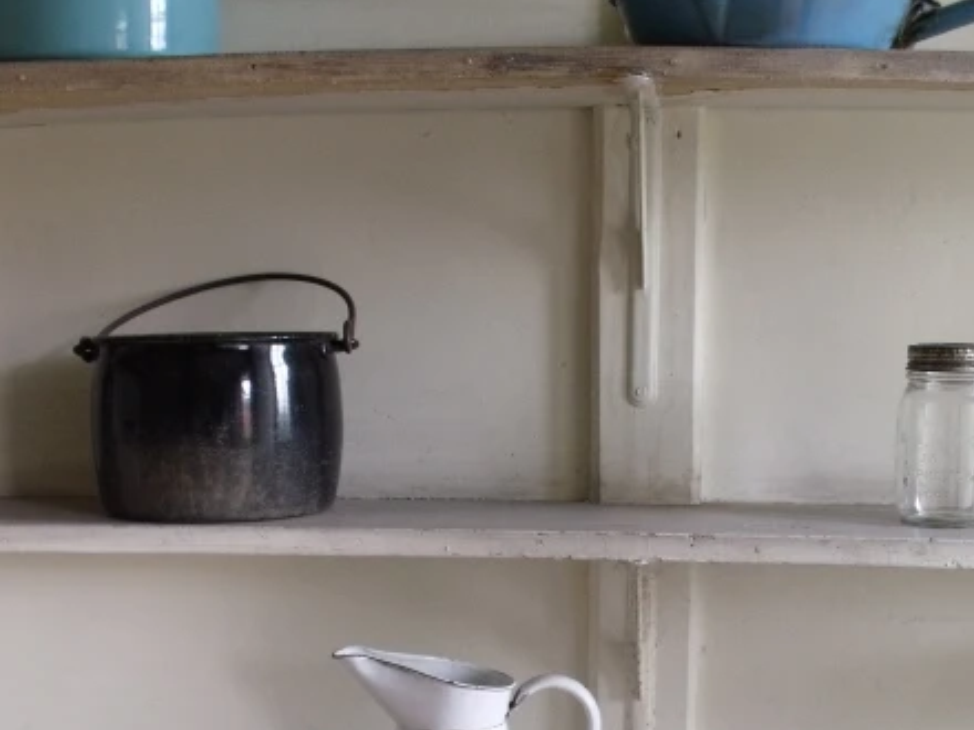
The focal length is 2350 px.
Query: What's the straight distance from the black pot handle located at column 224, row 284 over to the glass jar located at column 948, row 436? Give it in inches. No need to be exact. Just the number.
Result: 29
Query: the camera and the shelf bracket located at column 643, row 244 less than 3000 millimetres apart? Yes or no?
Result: Yes
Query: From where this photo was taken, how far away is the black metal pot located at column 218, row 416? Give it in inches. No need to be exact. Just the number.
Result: 84
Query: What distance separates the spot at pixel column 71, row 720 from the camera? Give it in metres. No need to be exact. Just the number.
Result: 2.49
